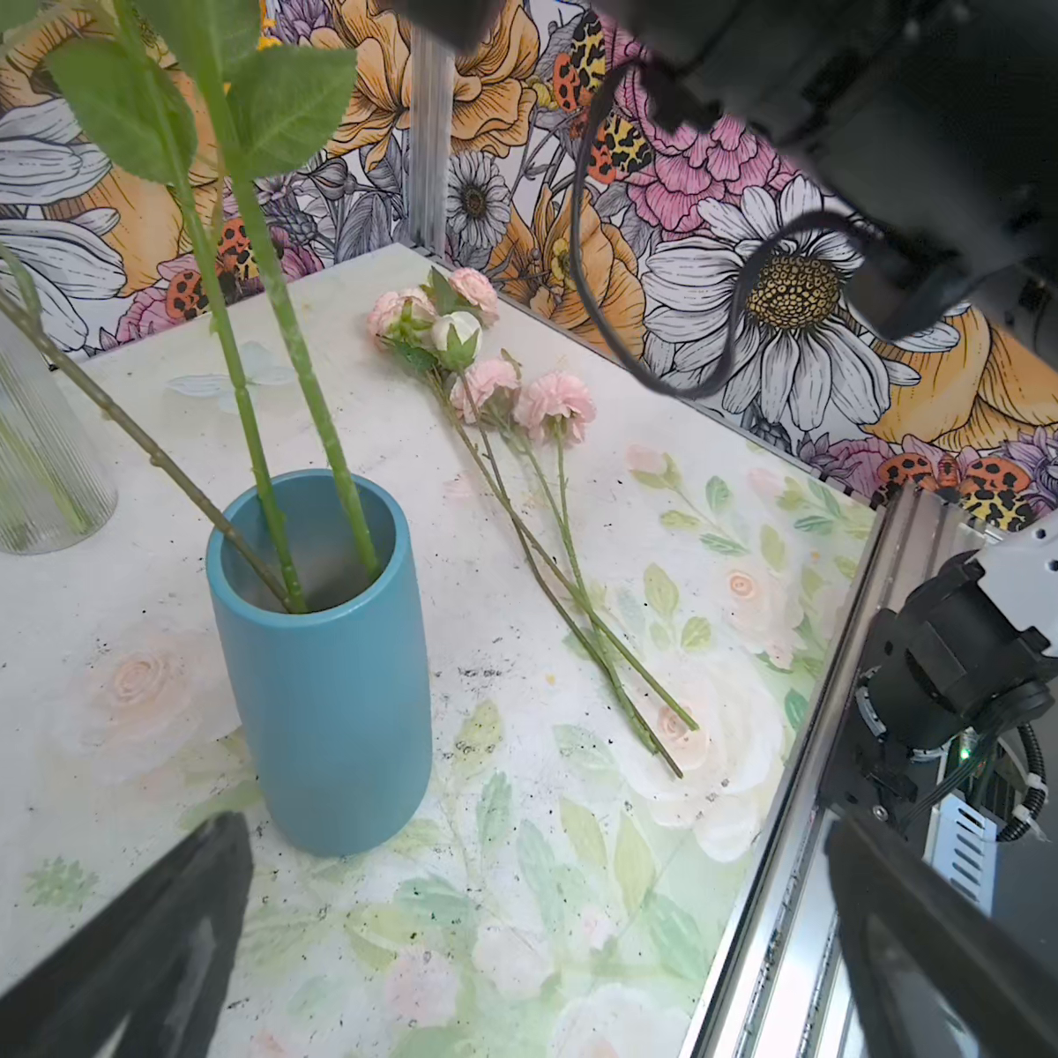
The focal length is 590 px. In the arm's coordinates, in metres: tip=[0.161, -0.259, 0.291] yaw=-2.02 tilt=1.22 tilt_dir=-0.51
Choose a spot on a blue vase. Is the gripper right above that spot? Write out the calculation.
Blue vase: pixel (330, 670)
Going straight down, the gripper lands at: (447, 1022)
Error right in the picture ≈ -0.062 m
Error up in the picture ≈ 0.080 m
Picture right, in the arm's axes = (cos(yaw), sin(yaw)) = (cos(-2.02), sin(-2.02)) = (-0.434, -0.901)
Picture up, in the arm's axes = (-sin(yaw), cos(yaw)) = (0.901, -0.434)
Move = error right × picture right + error up × picture up = -0.062 × (-0.434, -0.901) + 0.080 × (0.901, -0.434) = (0.099, 0.021) m
Goal = tip + move = (0.161, -0.259) + (0.099, 0.021) = (0.260, -0.238) m
Distance to move = √(0.099² + 0.021²) = 0.101 m
Lined up (within 0.02 m)? 0.101 ≥ 0.02, so no
